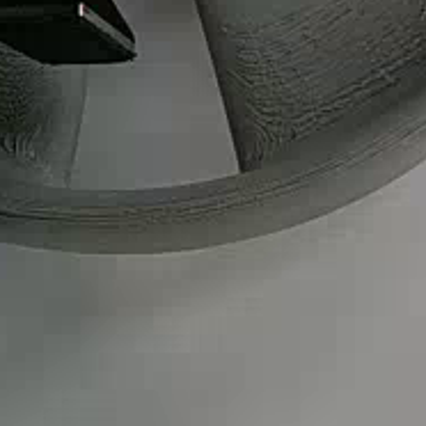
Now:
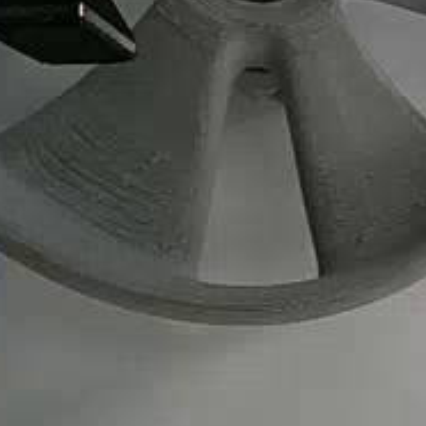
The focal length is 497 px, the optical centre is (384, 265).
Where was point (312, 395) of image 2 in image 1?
[277, 367]
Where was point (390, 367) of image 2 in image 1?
[379, 332]
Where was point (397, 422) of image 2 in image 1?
[389, 405]
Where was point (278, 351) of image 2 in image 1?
[233, 311]
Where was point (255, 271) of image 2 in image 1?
hidden
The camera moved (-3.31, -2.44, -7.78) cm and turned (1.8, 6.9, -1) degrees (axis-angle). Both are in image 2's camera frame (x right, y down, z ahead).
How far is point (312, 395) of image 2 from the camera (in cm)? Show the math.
Match in image 1: (277, 367)
Lens distortion: small
Without the rotation = (277, 367) rotated by (-1.8, -6.9, 1) degrees = (209, 385)
Shift in x = 209 - 312 = -103 px
Pixels from centre = 209 - 384 = -175 px
Depth = (focal length * move right - pixels from centre * move ahead) / shift = (497 * (-3.31) - (-175) * (-7.78)) / (-103) = (-1645.07 - 1361.5) / (-103) = -3006.57 / (-103) = 29.2 cm
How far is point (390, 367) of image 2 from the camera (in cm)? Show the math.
Match in image 1: (379, 332)
Lens distortion: small
Without the rotation = (379, 332) rotated by (-1.8, -6.9, 1) degrees = (317, 348)
Shift in x = 317 - 390 = -73 px
Pixels from centre = 317 - 384 = -67 px
Depth = (focal length * move right - pixels from centre * move ahead) / shift = (497 * (-3.31) - (-67) * (-7.78)) / (-73) = (-1645.07 - 521.26) / (-73) = -2166.33 / (-73) = 29.7 cm
